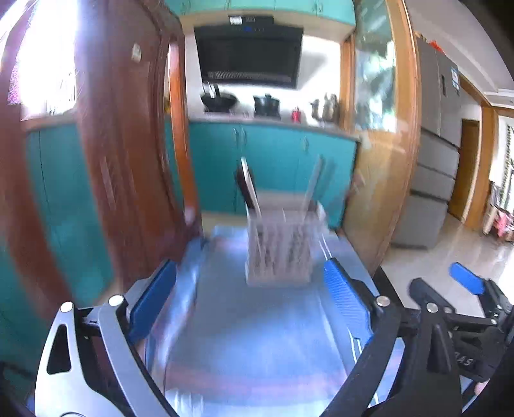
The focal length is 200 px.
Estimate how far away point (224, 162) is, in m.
1.391
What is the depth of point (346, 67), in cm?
135.5
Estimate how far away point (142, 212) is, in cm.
23.3
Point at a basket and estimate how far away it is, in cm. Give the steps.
Position in the image: (281, 236)
Edges: (248, 238), (317, 240)
Span in pixels = sqrt((317 - 248)^2 + (240 - 238)^2) = 69 px
Real span: about 12.4 cm
Distance = focal length * real span / span in pixels = 200 * 12.4 / 69 = 35.9 cm
